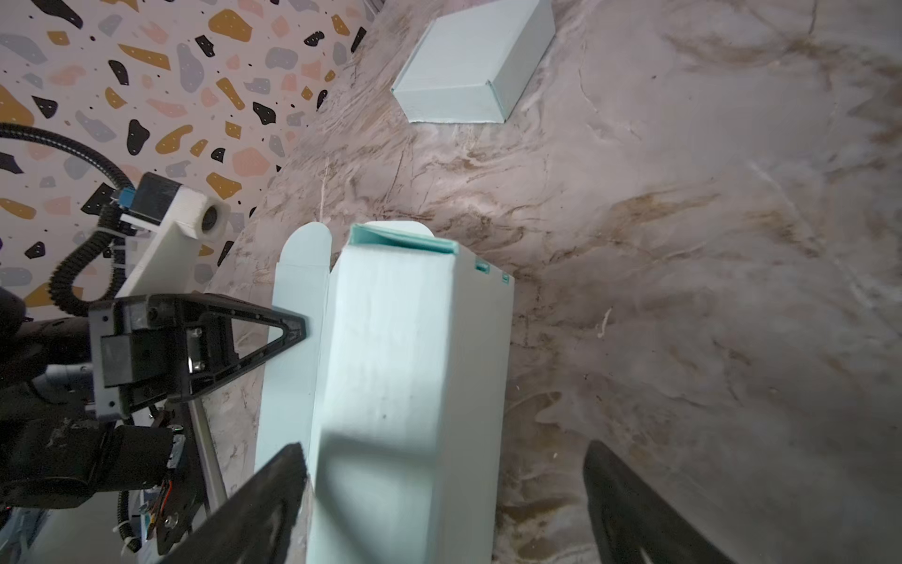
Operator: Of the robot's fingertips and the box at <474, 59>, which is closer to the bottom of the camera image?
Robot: The robot's fingertips are nearer the bottom of the camera image than the box at <474, 59>.
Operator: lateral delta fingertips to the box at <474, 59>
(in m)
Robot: Probably 0.033m to the right.
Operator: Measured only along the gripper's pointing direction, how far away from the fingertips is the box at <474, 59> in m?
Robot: Something like 0.296m.
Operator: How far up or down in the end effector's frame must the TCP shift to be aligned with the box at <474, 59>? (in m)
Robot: The gripper should go 0.126m up.
